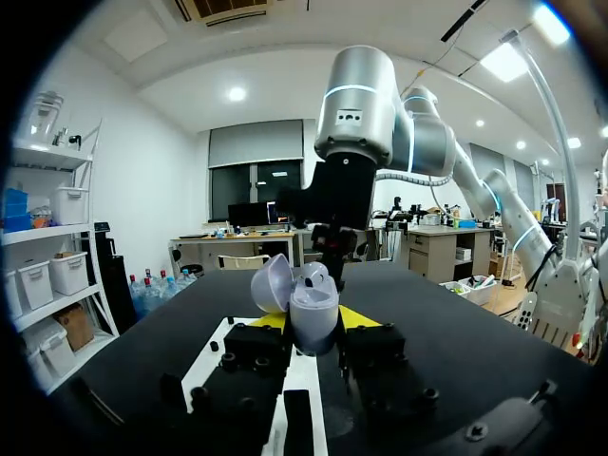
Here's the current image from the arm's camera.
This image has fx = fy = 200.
Of the point at column 350, row 147 and the point at column 444, row 115, nearest the camera position is the point at column 350, row 147.
The point at column 444, row 270 sits 158 centimeters from the camera.
Seen from the camera, of the point at column 197, row 132 and the point at column 412, row 255 the further one is the point at column 197, row 132.
The photo places the point at column 259, row 257 at a depth of 145 centimeters.
